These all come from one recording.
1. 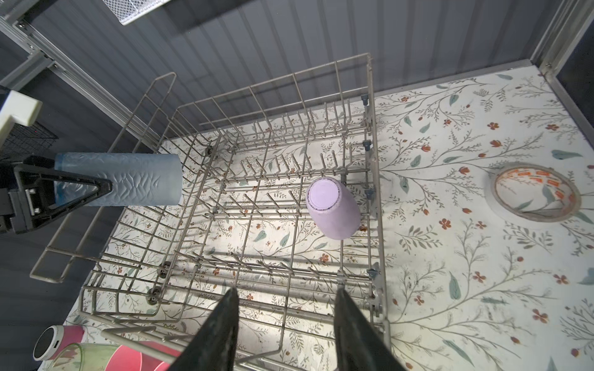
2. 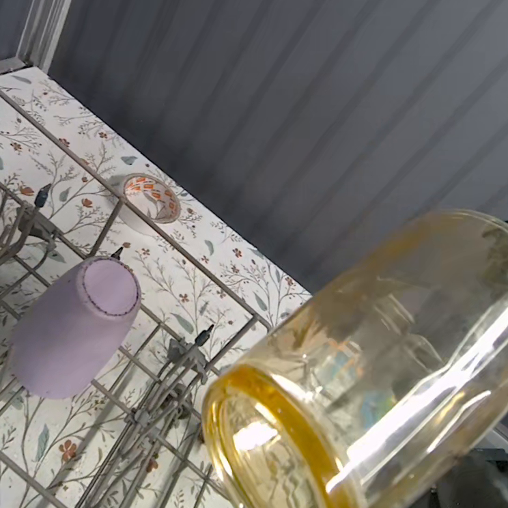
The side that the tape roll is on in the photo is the left.
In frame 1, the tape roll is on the right.
